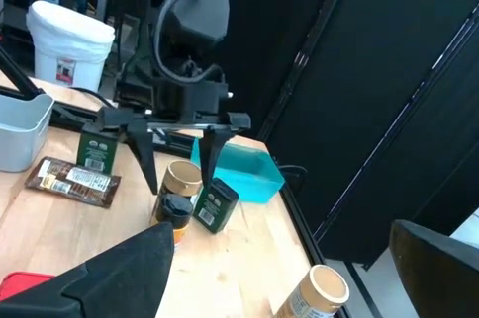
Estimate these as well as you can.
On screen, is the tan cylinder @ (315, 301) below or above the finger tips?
Below
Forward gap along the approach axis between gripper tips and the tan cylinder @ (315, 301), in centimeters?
22.0cm
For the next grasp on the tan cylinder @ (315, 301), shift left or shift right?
Right
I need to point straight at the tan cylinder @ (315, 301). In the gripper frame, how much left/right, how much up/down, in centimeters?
Right 7.2cm, then down 22.4cm
